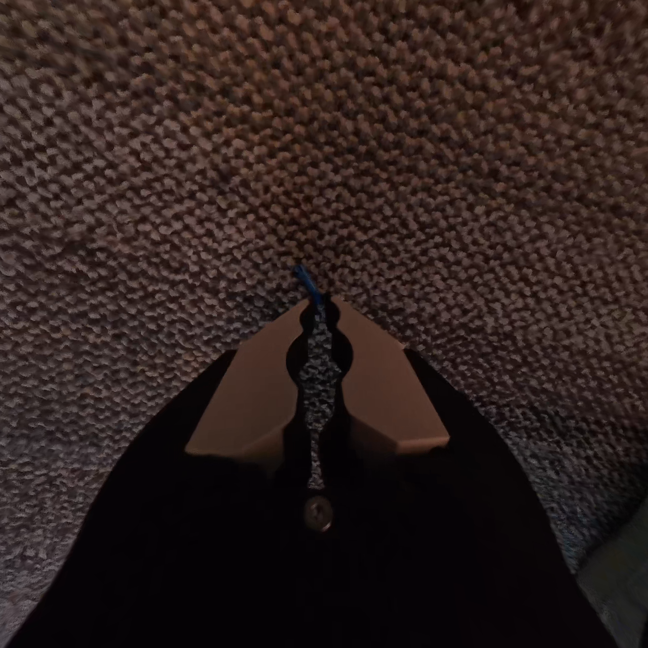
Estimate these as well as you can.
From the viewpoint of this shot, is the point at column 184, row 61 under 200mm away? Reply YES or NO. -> YES
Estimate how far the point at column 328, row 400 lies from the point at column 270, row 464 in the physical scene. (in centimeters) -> 11.1cm
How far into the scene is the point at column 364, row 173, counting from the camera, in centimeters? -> 13.2cm or so.
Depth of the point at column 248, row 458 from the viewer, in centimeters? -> Estimated at 6.3cm.
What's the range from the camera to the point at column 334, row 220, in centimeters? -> 13.9cm, roughly.
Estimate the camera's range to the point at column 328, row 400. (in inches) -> Estimated at 7.0in.
